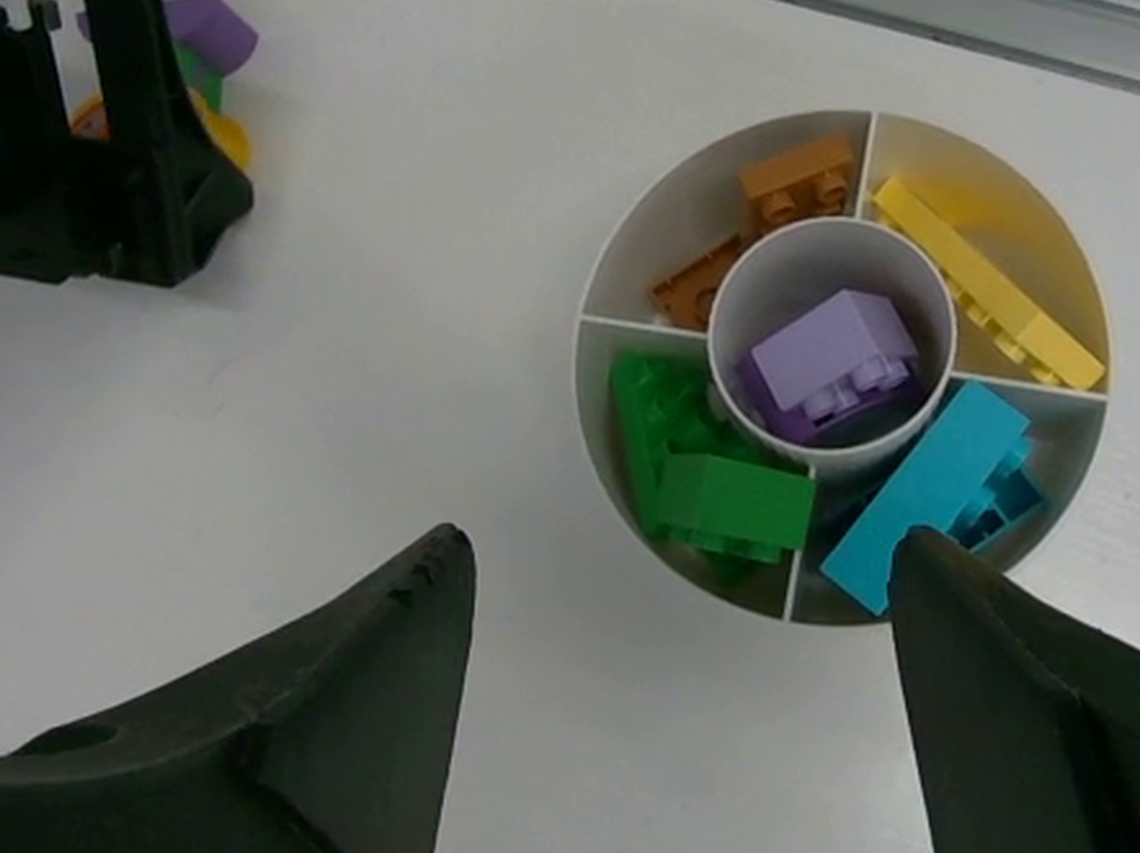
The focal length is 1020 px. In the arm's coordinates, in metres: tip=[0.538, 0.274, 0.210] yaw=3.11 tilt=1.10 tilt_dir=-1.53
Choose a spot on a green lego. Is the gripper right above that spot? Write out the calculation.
Green lego: pixel (741, 508)
Spot straight below the gripper: (758, 597)
Error right in the picture ≈ -0.002 m
Error up in the picture ≈ 0.021 m
Picture right, in the arm's axes = (cos(yaw), sin(yaw)) = (cos(3.11), sin(3.11)) = (-1.000, 0.032)
Picture up, in the arm's axes = (-sin(yaw), cos(yaw)) = (-0.032, -1.000)
Move = error right × picture right + error up × picture up = -0.002 × (-1.000, 0.032) + 0.021 × (-0.032, -1.000) = (0.001, -0.021) m
Target = tip + move = (0.538, 0.274) + (0.001, -0.021) = (0.539, 0.253) m
Distance to move = √(0.001² + (-0.021)²) = 0.021 m
Lined up (within 0.02 m)? 0.021 ≥ 0.02, so no
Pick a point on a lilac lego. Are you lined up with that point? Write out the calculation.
Lilac lego: pixel (844, 359)
Spot straight below the gripper: (758, 597)
Error right in the picture ≈ 0.026 m
Error up in the picture ≈ 0.059 m
Picture right, in the arm's axes = (cos(yaw), sin(yaw)) = (cos(3.11), sin(3.11)) = (-1.000, 0.032)
Picture up, in the arm's axes = (-sin(yaw), cos(yaw)) = (-0.032, -1.000)
Move = error right × picture right + error up × picture up = 0.026 × (-1.000, 0.032) + 0.059 × (-0.032, -1.000) = (-0.028, -0.058) m
Target = tip + move = (0.538, 0.274) + (-0.028, -0.058) = (0.510, 0.216) m
Distance to move = √((-0.028)² + (-0.058)²) = 0.064 m
Lined up (within 0.02 m)? 0.064 ≥ 0.02, so no
